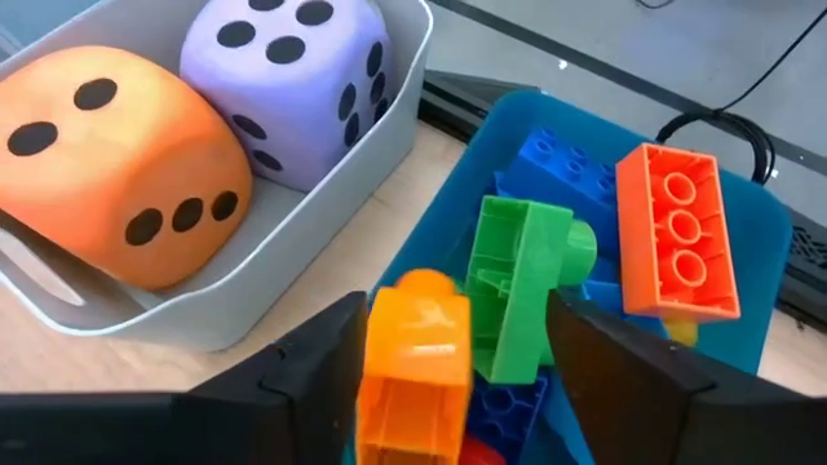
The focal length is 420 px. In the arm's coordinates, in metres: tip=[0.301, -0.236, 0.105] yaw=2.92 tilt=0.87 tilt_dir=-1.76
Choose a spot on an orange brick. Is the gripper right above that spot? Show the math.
Orange brick: pixel (416, 362)
Where the gripper would land: (453, 315)
Gap right in the image ≈ -0.010 m
Gap up in the image ≈ -0.013 m
Image right, in the arm's axes = (cos(yaw), sin(yaw)) = (cos(2.92), sin(2.92)) = (-0.976, 0.220)
Image up, in the arm's axes = (-sin(yaw), cos(yaw)) = (-0.220, -0.976)
Move = gap right · image right + gap up · image up = -0.010 · (-0.976, 0.220) + (-0.013) · (-0.220, -0.976) = (0.013, 0.010) m
New position = tip + move = (0.301, -0.236) + (0.013, 0.010) = (0.314, -0.226) m
Length of the move = √(0.013² + 0.010²) = 0.016 m
Lined up (within 0.02 m)? 0.016 < 0.02, so yes
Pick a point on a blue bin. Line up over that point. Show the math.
Blue bin: pixel (764, 246)
Where the gripper would land: (453, 315)
Gap right in the image ≈ 0.129 m
Gap up in the image ≈ 0.042 m
Image right, in the arm's axes = (cos(yaw), sin(yaw)) = (cos(2.92), sin(2.92)) = (-0.976, 0.220)
Image up, in the arm's axes = (-sin(yaw), cos(yaw)) = (-0.220, -0.976)
Move = gap right · image right + gap up · image up = 0.129 · (-0.976, 0.220) + 0.042 · (-0.220, -0.976) = (-0.135, -0.013) m
New position = tip + move = (0.301, -0.236) + (-0.135, -0.013) = (0.166, -0.249) m
Length of the move = √((-0.135)² + (-0.013)²) = 0.136 m
Lined up before moving (within 0.02 m)? 0.136 ≥ 0.02, so no
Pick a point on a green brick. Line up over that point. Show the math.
Green brick: pixel (525, 287)
Where the gripper would land: (453, 315)
Gap right in the image ≈ 0.025 m
Gap up in the image ≈ 0.016 m
Image right, in the arm's axes = (cos(yaw), sin(yaw)) = (cos(2.92), sin(2.92)) = (-0.976, 0.220)
Image up, in the arm's axes = (-sin(yaw), cos(yaw)) = (-0.220, -0.976)
Move = gap right · image right + gap up · image up = 0.025 · (-0.976, 0.220) + 0.016 · (-0.220, -0.976) = (-0.028, -0.010) m
New position = tip + move = (0.301, -0.236) + (-0.028, -0.010) = (0.273, -0.246) m
Length of the move = √((-0.028)² + (-0.010)²) = 0.030 m
Lined up before moving (within 0.02 m)? 0.030 ≥ 0.02, so no
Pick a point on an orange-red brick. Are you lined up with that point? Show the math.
Orange-red brick: pixel (673, 233)
Where the gripper would land: (453, 315)
Gap right in the image ≈ 0.084 m
Gap up in the image ≈ 0.040 m
Image right, in the arm's axes = (cos(yaw), sin(yaw)) = (cos(2.92), sin(2.92)) = (-0.976, 0.220)
Image up, in the arm's axes = (-sin(yaw), cos(yaw)) = (-0.220, -0.976)
Move = gap right · image right + gap up · image up = 0.084 · (-0.976, 0.220) + 0.040 · (-0.220, -0.976) = (-0.091, -0.021) m
New position = tip + move = (0.301, -0.236) + (-0.091, -0.021) = (0.210, -0.257) m
Length of the move = √((-0.091)² + (-0.021)²) = 0.093 m
Lined up (within 0.02 m)? 0.093 ≥ 0.02, so no
